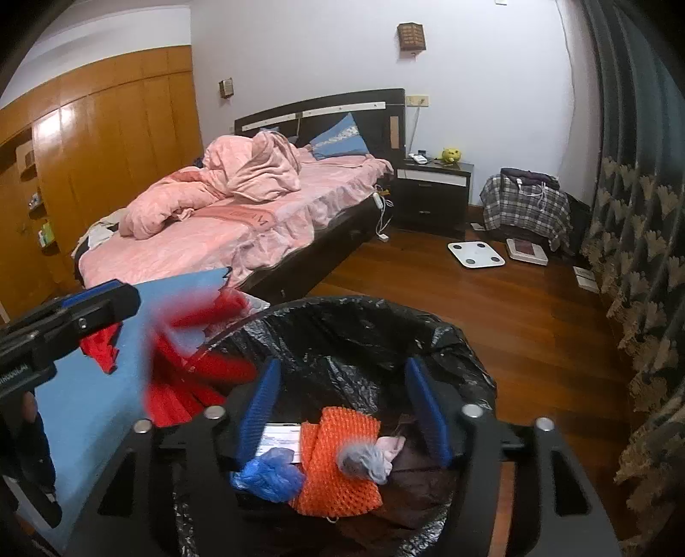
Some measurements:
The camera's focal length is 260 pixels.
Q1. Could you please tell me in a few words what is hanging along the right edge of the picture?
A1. A dark patterned curtain

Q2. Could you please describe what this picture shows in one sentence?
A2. A gripper is held over a black plastic bag containing some colourful items, in a bedroom with a pink-covered bed, a dark nightstand, a wooden floor and patterned curtains.

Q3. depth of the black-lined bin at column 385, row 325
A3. 0.32 m

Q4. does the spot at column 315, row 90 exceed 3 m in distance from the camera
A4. no

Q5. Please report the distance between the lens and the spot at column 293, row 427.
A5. 0.32 m

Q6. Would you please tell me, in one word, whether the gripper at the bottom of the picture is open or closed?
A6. Open

